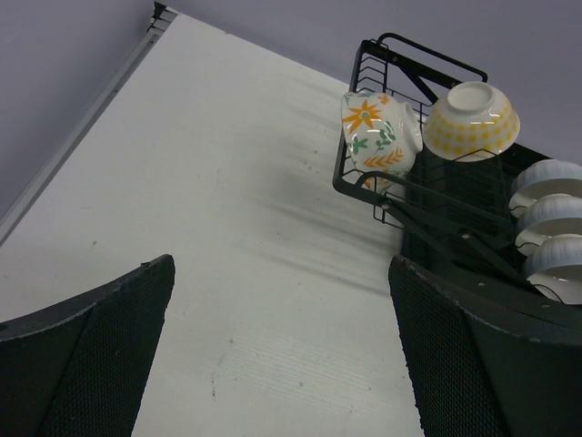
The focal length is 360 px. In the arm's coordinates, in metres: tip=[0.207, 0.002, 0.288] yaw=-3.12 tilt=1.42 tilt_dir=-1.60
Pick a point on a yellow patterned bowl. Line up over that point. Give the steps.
Yellow patterned bowl: at (471, 125)
Spot straight below the gripper: (208, 381)
Gap right in the picture ~ 0.261 m
Gap up in the picture ~ 0.268 m
Picture right, in the arm's axes = (cos(yaw), sin(yaw)) = (cos(-3.12), sin(-3.12)) = (-1.000, -0.022)
Picture up, in the arm's axes = (-sin(yaw), cos(yaw)) = (0.022, -1.000)
Move = gap right * picture right + gap up * picture up = 0.261 * (-1.000, -0.022) + 0.268 * (0.022, -1.000) = (-0.255, -0.274) m
Goal = tip + move = (0.207, 0.002) + (-0.255, -0.274) = (-0.048, -0.272) m
Distance to move = sqrt((-0.255)**2 + (-0.274)**2) = 0.374 m
Lined up to begin with (within 0.02 m)? 0.374 >= 0.02, so no
